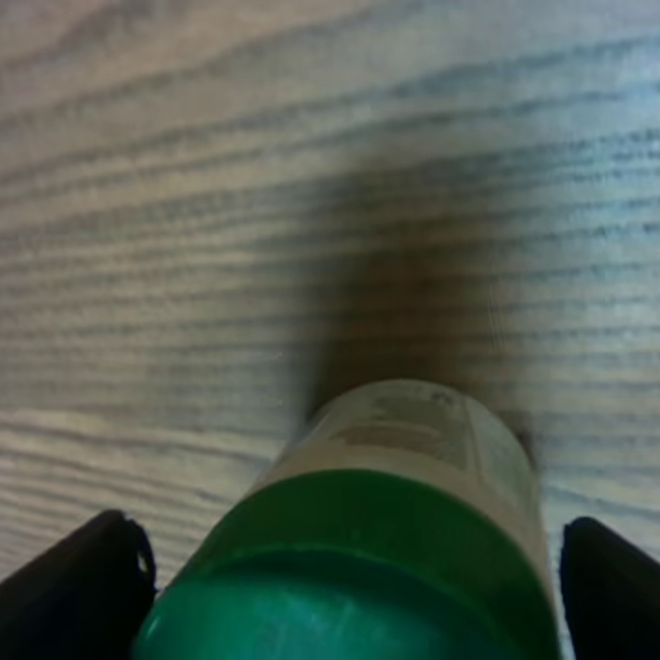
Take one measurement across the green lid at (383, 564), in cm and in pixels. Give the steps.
Real size ≈ 4.7 cm
Opposite edges: (187, 564), (527, 564)
Size in the image = 527 - 187 = 340 px
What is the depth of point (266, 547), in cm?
7.5
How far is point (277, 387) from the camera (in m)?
0.167
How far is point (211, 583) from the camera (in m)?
0.074
